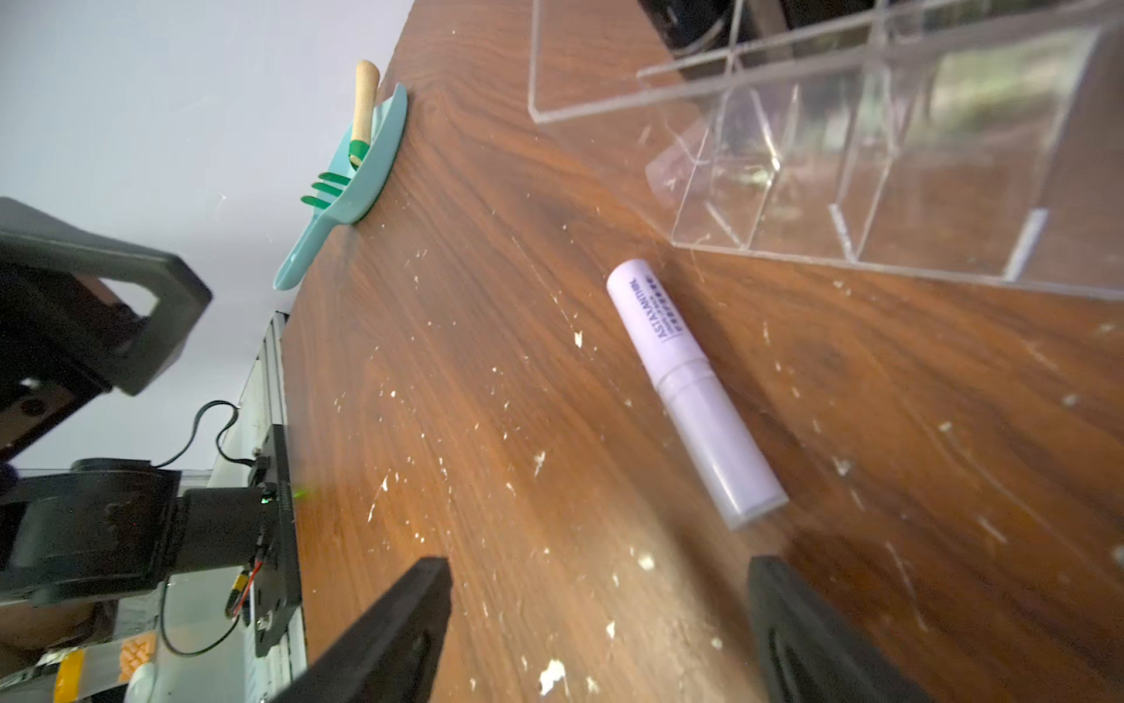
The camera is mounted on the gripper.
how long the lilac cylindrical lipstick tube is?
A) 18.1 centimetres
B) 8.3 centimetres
B

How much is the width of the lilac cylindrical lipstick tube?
1.7 centimetres

